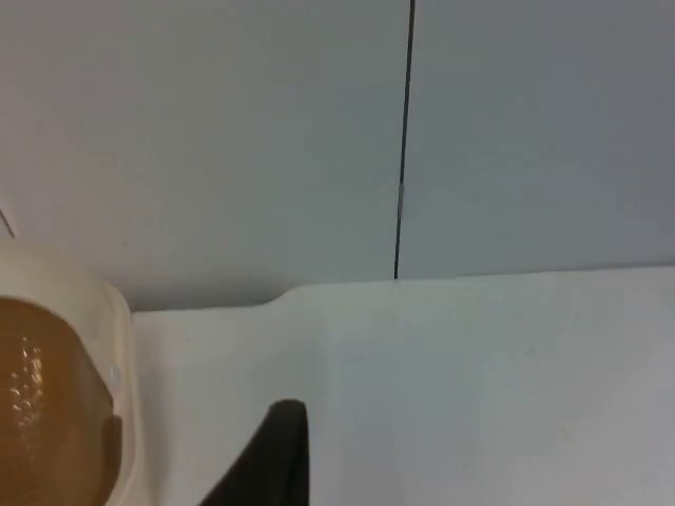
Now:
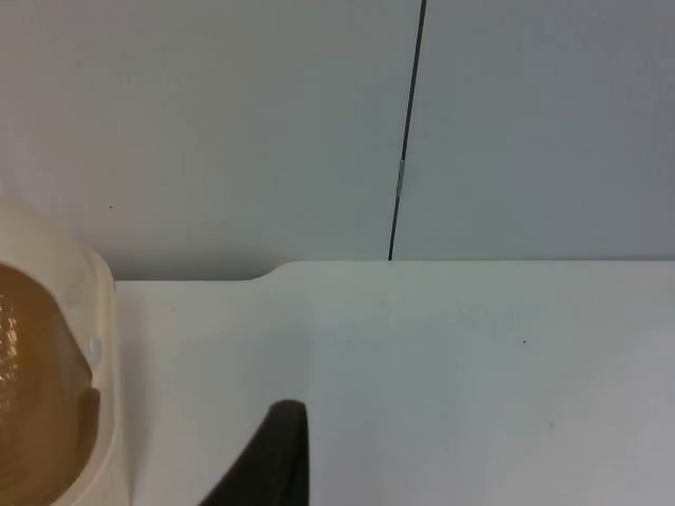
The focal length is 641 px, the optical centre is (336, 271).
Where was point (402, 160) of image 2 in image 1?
[400, 183]
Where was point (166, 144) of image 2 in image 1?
[174, 180]
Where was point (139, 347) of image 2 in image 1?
[157, 375]
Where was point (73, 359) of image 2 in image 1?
[95, 388]
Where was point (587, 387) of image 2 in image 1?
[594, 394]
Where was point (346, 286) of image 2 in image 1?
[354, 306]
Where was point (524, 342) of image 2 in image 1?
[530, 352]
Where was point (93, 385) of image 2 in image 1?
[114, 412]
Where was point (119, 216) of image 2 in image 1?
[133, 250]
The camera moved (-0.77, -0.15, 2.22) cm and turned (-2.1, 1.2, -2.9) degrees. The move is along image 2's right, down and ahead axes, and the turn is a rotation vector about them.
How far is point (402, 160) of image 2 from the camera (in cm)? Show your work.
Same point in image 1: (400, 183)
Lens distortion: small
Without the rotation = (400, 183) rotated by (2.1, -1.2, 2.9) degrees = (392, 162)
Shift in x = 392 - 402 = -10 px
Pixels from centre = 392 - 336 = 56 px
Depth = (focal length * move right - pixels from centre * move ahead) / shift = (641 * (-0.77) - 56 * 2.22) / (-10) = (-493.57 - 124.32) / (-10) = -617.89 / (-10) = 61.8 cm
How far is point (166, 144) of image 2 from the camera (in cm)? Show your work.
Same point in image 1: (174, 180)
Lens distortion: small
Without the rotation = (174, 180) rotated by (2.1, -1.2, 2.9) degrees = (164, 147)
Shift in y = 147 - 144 = 3 px, too small to triangulate
Depth ~ 58.9 cm
